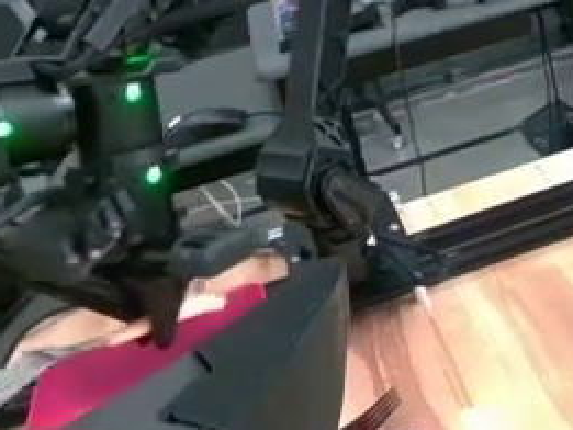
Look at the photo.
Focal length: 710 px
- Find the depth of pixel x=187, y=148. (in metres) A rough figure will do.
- 1.07 m
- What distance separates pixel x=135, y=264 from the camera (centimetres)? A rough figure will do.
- 54 cm
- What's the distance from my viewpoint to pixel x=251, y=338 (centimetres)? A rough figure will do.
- 8 cm
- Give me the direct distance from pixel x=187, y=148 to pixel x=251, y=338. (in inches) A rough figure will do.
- 39 in
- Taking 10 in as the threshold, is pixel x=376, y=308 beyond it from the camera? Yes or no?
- Yes
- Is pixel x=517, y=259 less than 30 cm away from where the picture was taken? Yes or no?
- No
